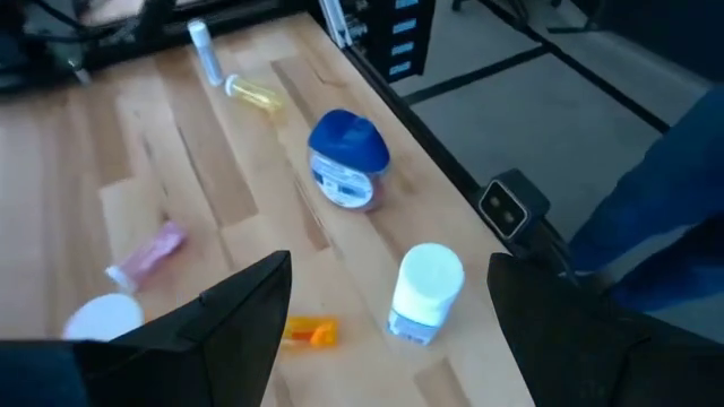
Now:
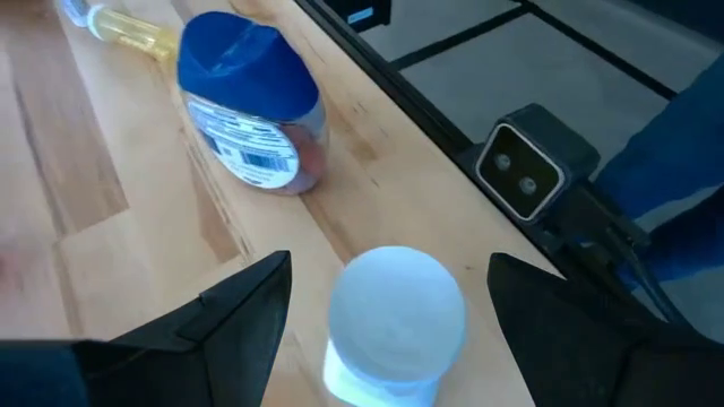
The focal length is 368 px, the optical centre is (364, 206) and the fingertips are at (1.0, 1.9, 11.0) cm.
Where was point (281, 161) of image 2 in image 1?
[362, 193]
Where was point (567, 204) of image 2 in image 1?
[532, 230]
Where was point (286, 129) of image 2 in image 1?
[371, 176]
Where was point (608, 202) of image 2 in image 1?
[553, 231]
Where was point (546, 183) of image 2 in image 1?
[518, 217]
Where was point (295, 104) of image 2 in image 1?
[378, 164]
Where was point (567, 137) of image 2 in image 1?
[531, 192]
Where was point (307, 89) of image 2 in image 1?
[385, 156]
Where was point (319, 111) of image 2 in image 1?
[388, 166]
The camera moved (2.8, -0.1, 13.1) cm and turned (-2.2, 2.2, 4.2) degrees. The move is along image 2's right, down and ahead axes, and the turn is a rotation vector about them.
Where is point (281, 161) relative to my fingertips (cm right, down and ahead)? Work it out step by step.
Same point in image 1: (362, 193)
Lens distortion: small
Corrected for the turn = (362, 193) rotated by (2.2, -2.2, -4.2) degrees = (346, 180)
Parallax in x = 346 - 281 = 65 px
Pixels from centre = 346 - 364 = -18 px
Depth = (focal length × move right - pixels from centre × move ahead) / parallax = (368 × 2.8 - (-18) × 13.1) / 65 = (1030.4 - (-235.8)) / 65 = 1266.2 / 65 = 19.5 cm
Right of the camera = (x - centre x) × depth / focal length = (281 - 364) × 19.5 / 368 = -4.4 cm
Down from the camera = (y - centre y) × depth / focal length = (161 - 206) × 19.5 / 368 = -2.4 cm
Offset = (right, down, depth) - fingertips = (-4.4, -2.4, 19.5) - (1.0, 1.9, 11.0) = (-5.4, -4.3, 8.5) cm
Between the fingers? no
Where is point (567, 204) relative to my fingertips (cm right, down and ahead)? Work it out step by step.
Same point in image 1: (532, 230)
Lens distortion: small
Corrected for the turn = (532, 230) rotated by (2.2, -2.2, -4.2) degrees = (516, 204)
Parallax in x = 516 - 567 = -51 px
Pixels from centre = 516 - 364 = 152 px
Depth = (focal length × move right - pixels from centre × move ahead) / parallax = (368 × 2.8 - 152 × 13.1) / (-51) = (1030.4 - 1991.2) / (-51) = -960.8 / (-51) = 18.8 cm
Right of the camera = (x - centre x) × depth / focal length = (567 - 364) × 18.8 / 368 = 10.4 cm
Down from the camera = (y - centre y) × depth / focal length = (204 - 206) × 18.8 / 368 = -0.1 cm
Offset = (right, down, depth) - fingertips = (10.4, -0.1, 18.8) - (1.0, 1.9, 11.0) = (9.4, -2.0, 7.8) cm
Between the fingers? no
